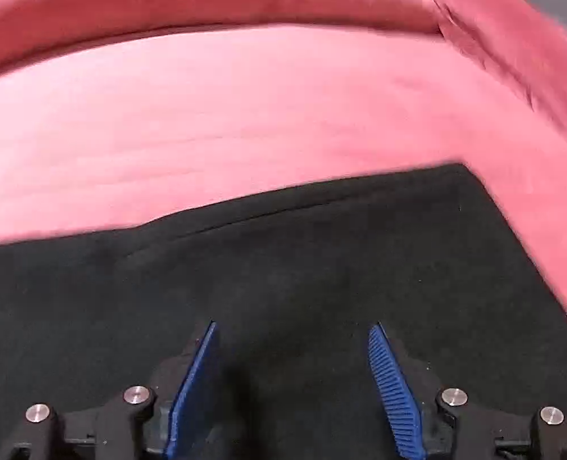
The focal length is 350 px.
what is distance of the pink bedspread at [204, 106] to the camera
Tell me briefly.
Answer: Its depth is about 38.0cm.
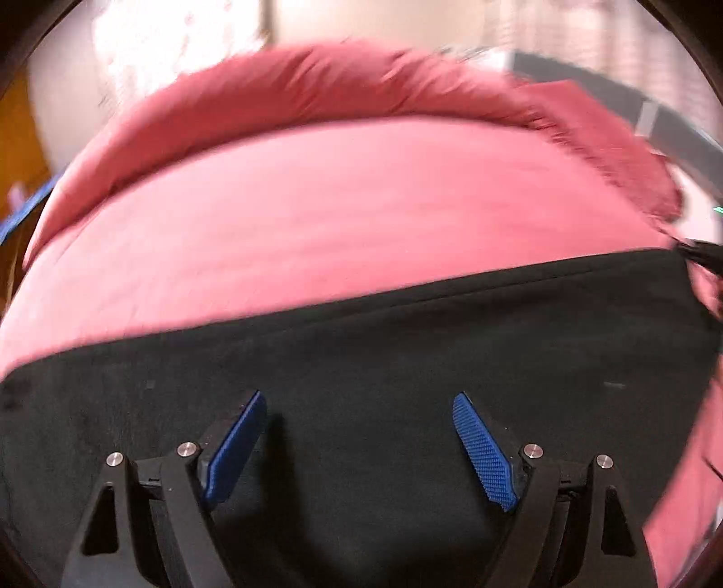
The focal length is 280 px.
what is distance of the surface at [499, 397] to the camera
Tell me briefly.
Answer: Its depth is about 13.5cm.
